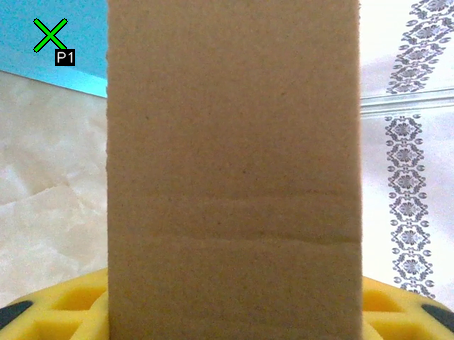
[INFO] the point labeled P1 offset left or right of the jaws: 12 cm to the left.
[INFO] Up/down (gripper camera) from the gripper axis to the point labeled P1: Up.
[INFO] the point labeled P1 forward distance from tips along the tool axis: 13 cm.
